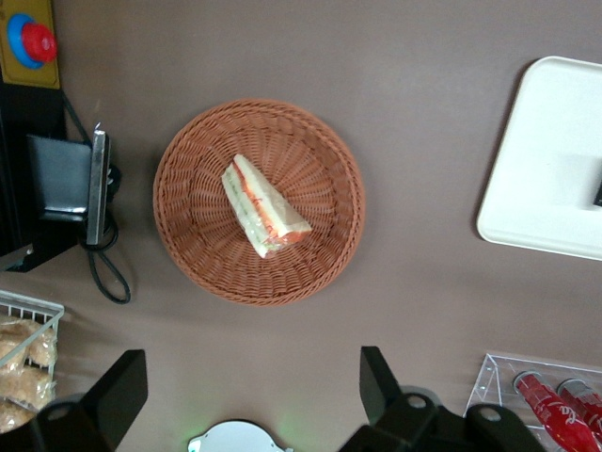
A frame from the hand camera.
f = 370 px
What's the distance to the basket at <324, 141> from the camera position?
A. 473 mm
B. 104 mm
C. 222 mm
A.
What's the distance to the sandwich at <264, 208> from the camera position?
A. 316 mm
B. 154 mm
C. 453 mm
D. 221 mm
C.
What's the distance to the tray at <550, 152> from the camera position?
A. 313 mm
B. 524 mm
B.
